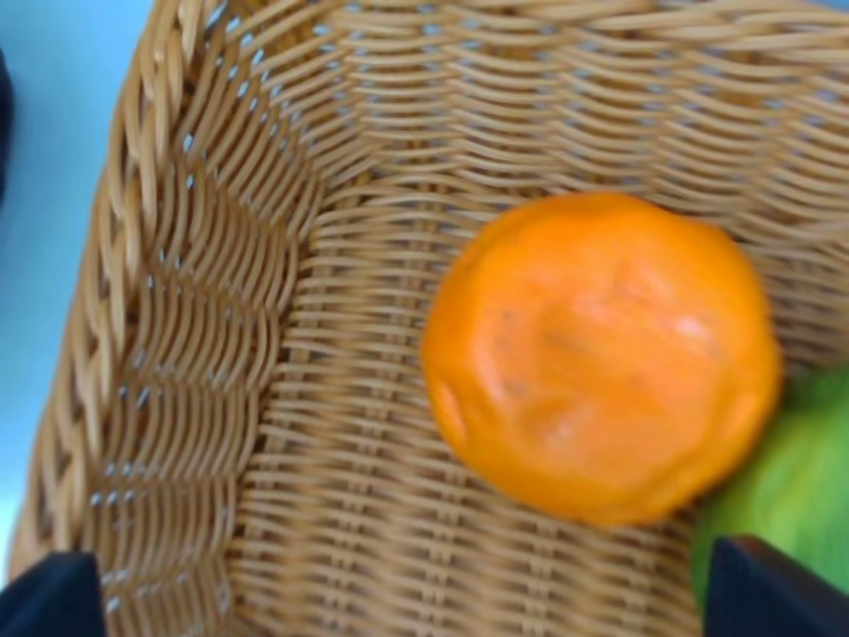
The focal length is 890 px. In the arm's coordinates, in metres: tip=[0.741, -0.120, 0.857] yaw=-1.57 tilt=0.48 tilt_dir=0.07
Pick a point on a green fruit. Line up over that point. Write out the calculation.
Green fruit: at (790, 475)
Going straight down, the gripper lands at: (404, 517)
Gap right in the picture: about 0.076 m
Gap up in the picture: about 0.013 m
Picture right, in the arm's axes = (cos(yaw), sin(yaw)) = (cos(-1.57), sin(-1.57)) = (0.001, -1.000)
Picture up, in the arm's axes = (-sin(yaw), cos(yaw)) = (1.000, 0.001)
Move = gap right * picture right + gap up * picture up = 0.076 * (0.001, -1.000) + 0.013 * (1.000, 0.001) = (0.013, -0.076) m
Target = tip + move = (0.741, -0.120) + (0.013, -0.076) = (0.754, -0.196) m
Length of the move = sqrt(0.013^2 + (-0.076)^2) = 0.077 m
Lined up to begin with (within 0.02 m)? 0.077 >= 0.02, so no
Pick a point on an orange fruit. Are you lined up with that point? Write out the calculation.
Orange fruit: at (597, 358)
Going straight down, the gripper lands at: (404, 517)
Gap right in the picture: about 0.038 m
Gap up in the picture: about 0.036 m
Picture right, in the arm's axes = (cos(yaw), sin(yaw)) = (cos(-1.57), sin(-1.57)) = (0.001, -1.000)
Picture up, in the arm's axes = (-sin(yaw), cos(yaw)) = (1.000, 0.001)
Move = gap right * picture right + gap up * picture up = 0.038 * (0.001, -1.000) + 0.036 * (1.000, 0.001) = (0.036, -0.038) m
Target = tip + move = (0.741, -0.120) + (0.036, -0.038) = (0.777, -0.158) m
Length of the move = sqrt(0.036^2 + (-0.038)^2) = 0.052 m
Lined up (within 0.02 m)? 0.052 >= 0.02, so no
